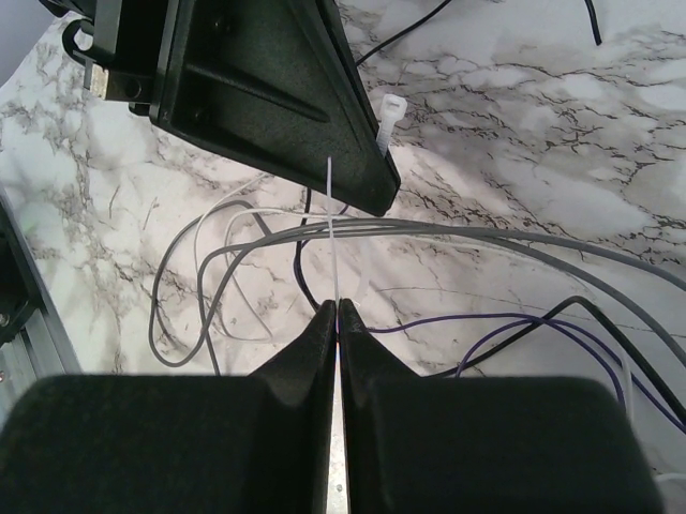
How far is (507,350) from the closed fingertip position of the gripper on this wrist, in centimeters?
9.7

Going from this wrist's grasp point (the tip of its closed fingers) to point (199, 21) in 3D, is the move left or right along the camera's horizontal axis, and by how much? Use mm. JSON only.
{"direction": "left", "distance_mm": 40}

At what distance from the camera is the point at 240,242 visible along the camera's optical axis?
11.33 inches

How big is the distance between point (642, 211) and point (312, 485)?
0.643ft

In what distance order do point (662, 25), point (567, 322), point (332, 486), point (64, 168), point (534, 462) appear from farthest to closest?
1. point (64, 168)
2. point (662, 25)
3. point (567, 322)
4. point (332, 486)
5. point (534, 462)

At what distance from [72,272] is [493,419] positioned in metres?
0.415

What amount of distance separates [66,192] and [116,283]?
0.143 meters

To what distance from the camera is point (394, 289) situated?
9.03 inches

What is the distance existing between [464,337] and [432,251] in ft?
0.161

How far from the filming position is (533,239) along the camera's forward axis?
205 mm

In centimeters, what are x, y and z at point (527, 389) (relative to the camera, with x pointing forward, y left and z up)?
(3.3, -1.4, -1.0)

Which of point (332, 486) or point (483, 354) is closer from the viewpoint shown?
point (332, 486)

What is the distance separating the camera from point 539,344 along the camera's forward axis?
0.191m

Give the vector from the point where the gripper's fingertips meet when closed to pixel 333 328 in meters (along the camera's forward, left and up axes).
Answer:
(-0.033, -0.003, -0.001)

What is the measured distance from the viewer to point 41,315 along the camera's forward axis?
0.367m

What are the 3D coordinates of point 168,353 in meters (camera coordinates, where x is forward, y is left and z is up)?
(0.287, 0.121, -0.065)

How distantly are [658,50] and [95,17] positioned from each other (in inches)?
9.69

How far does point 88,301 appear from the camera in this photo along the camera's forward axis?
13.46 inches

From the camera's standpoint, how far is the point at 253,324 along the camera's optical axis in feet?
0.863

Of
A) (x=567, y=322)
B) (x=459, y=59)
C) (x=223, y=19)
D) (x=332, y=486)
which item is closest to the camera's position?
(x=332, y=486)

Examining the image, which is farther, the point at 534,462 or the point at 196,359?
the point at 196,359

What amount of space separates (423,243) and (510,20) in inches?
5.73

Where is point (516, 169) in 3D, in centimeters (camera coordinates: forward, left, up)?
(22.0, -9.0, 4.7)

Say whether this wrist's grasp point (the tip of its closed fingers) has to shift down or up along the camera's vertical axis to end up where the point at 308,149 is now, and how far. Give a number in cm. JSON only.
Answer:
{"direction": "up", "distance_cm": 5.5}

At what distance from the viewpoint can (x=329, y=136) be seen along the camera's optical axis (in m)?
0.138

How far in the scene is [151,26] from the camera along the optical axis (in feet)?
0.436
